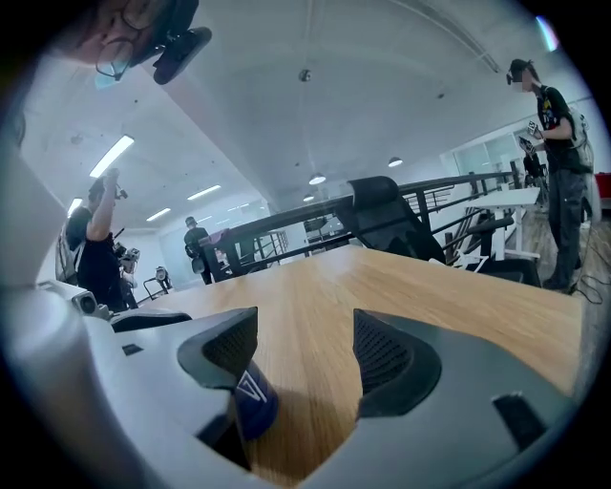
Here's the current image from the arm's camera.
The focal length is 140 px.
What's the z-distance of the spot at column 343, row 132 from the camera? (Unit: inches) 129.6
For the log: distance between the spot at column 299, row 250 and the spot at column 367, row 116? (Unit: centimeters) 407.5
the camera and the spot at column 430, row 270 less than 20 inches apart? yes
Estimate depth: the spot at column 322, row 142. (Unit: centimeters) 352.8
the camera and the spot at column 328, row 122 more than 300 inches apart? no
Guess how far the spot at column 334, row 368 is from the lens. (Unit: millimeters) 125
